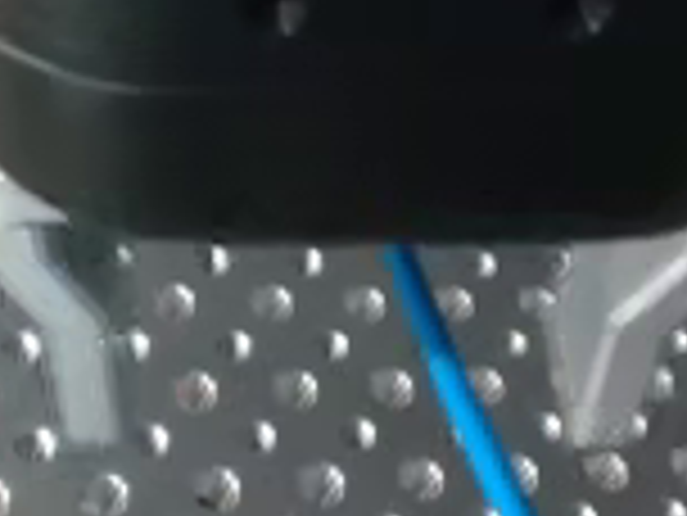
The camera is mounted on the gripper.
Estimate depth: the surface at [553, 255].
=> Estimated at 11.7in.
what is distance between the surface at [259, 282] and the surface at [282, 364]
=> Approximately 0.8in.
I want to know how far the surface at [259, 282] is from the camera.
=> It's roughly 10.4in from the lens.
what is distance of the surface at [282, 364] to the camera
=> The camera is 10.0in from the surface at [282, 364].
In terms of depth, which comes first from the camera: the surface at [246, 513] or the surface at [490, 314]?
=> The surface at [246, 513], by the look of it.
Tell me the distance between the camera and the surface at [671, 491].
=> Roughly 10.6in.
What is the distance between the camera and the surface at [232, 305]?
=> Depth: 10.2in.
